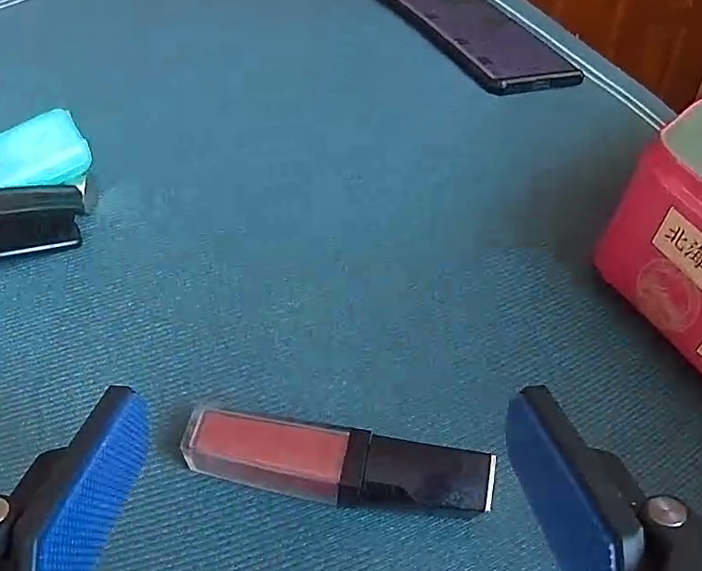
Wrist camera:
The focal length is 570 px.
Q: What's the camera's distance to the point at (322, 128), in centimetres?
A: 27.9 centimetres
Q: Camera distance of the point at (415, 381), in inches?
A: 7.7 inches
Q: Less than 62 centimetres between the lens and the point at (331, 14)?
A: Yes
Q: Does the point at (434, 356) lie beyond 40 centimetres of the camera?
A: No
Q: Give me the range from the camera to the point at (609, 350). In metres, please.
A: 0.203 metres
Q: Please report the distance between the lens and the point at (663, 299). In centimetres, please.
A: 19.0 centimetres
